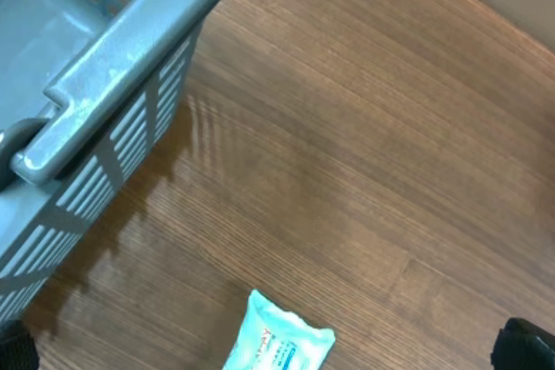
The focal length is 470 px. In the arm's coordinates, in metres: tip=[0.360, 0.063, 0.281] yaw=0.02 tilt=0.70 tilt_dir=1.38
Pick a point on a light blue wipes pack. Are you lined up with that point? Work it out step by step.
Light blue wipes pack: at (277, 356)
Spot straight below the gripper: (201, 302)
Error right in the image: about 0.058 m
Error up in the image: about -0.040 m
Image right, in the arm's axes = (cos(yaw), sin(yaw)) = (cos(0.02), sin(0.02)) = (1.000, 0.020)
Image up, in the arm's axes = (-sin(yaw), cos(yaw)) = (-0.020, 1.000)
Move = error right * image right + error up * image up = 0.058 * (1.000, 0.020) + (-0.040) * (-0.020, 1.000) = (0.059, -0.039) m
Goal = tip + move = (0.360, 0.063) + (0.059, -0.039) = (0.419, 0.024) m
Length of the move = sqrt(0.059^2 + (-0.039)^2) = 0.071 m
Lined up (within 0.02 m)? 0.071 >= 0.02, so no
